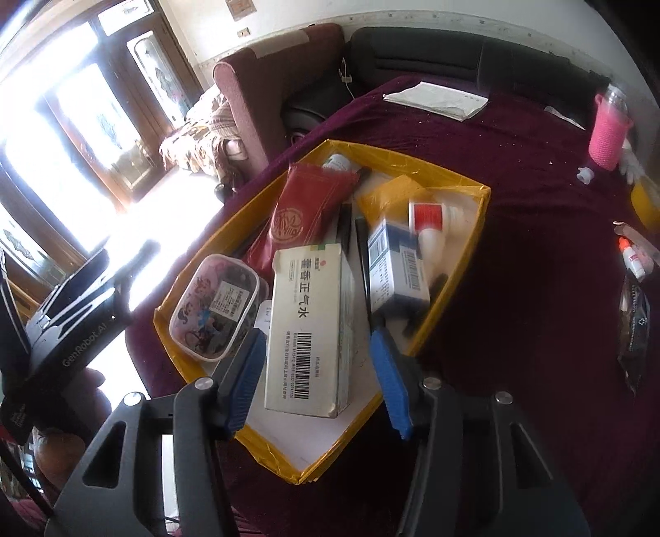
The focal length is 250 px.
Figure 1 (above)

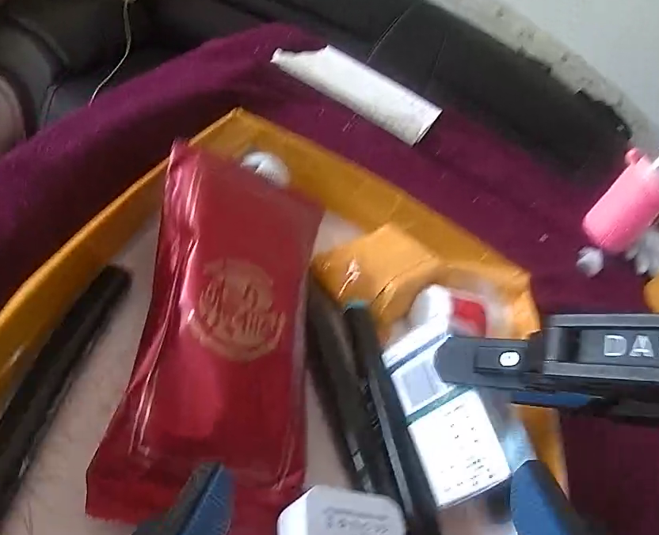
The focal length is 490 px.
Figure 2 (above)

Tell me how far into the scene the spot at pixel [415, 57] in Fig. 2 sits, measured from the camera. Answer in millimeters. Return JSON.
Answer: {"result_mm": 1359}
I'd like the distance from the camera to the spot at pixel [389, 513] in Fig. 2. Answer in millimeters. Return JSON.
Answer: {"result_mm": 150}
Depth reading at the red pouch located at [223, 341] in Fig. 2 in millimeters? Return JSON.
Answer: {"result_mm": 159}
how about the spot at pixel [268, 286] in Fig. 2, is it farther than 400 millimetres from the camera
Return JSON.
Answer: {"result": false}
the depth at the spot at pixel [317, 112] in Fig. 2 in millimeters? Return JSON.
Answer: {"result_mm": 453}
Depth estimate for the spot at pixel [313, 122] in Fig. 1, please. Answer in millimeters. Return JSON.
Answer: {"result_mm": 1086}
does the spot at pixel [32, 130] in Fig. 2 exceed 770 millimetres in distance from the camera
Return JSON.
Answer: {"result": true}
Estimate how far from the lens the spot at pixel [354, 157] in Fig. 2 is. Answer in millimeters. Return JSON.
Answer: {"result_mm": 412}
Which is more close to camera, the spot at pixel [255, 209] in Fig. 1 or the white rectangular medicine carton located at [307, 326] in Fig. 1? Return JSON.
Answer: {"result": "white rectangular medicine carton located at [307, 326] in Fig. 1"}
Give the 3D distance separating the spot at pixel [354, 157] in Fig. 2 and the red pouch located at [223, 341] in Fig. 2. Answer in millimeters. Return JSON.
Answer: {"result_mm": 285}
